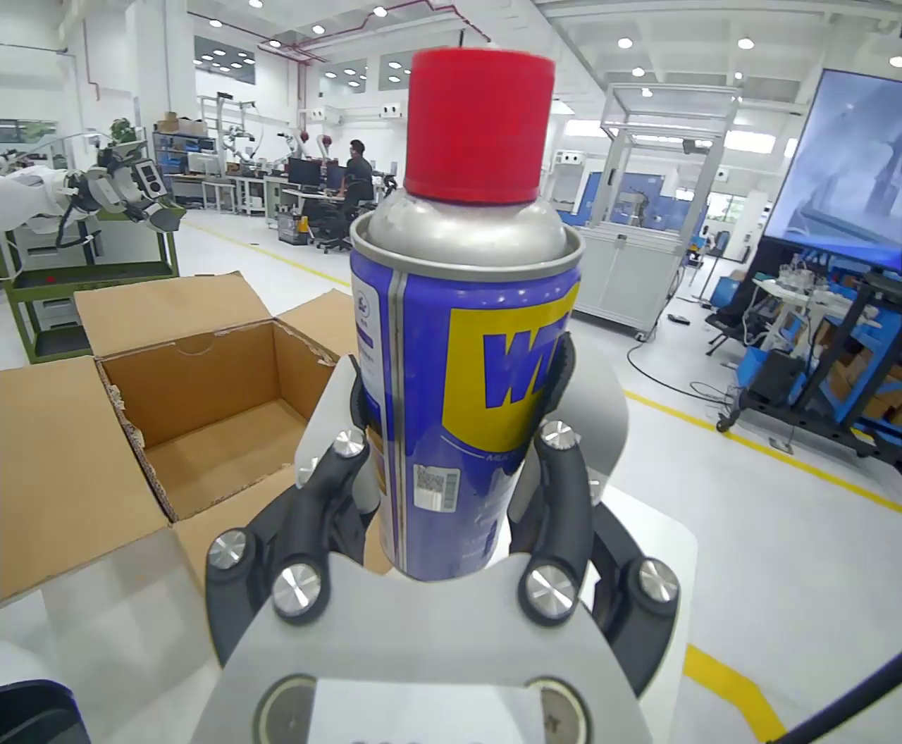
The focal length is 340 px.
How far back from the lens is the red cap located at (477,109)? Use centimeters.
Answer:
6.3 cm
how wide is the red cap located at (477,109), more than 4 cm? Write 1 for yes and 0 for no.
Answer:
0
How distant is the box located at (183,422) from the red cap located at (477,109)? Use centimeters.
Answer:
59.4 cm
